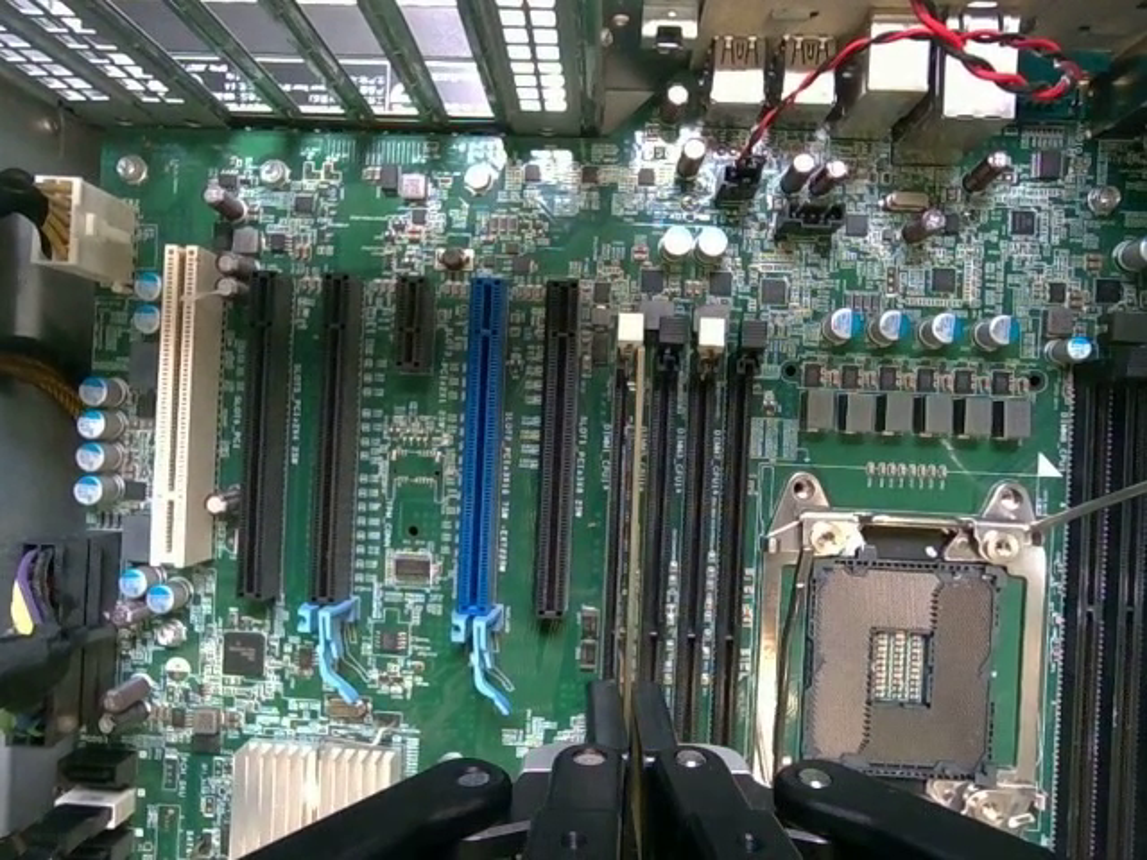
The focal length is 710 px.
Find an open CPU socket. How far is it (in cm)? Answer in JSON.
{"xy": [895, 662], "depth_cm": 19.1}
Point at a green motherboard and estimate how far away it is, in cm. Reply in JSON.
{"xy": [413, 520], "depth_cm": 19.9}
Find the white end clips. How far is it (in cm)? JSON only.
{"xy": [712, 332], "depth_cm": 17.7}
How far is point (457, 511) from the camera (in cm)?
19.8
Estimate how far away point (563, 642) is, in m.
0.197
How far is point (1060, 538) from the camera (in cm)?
19.1
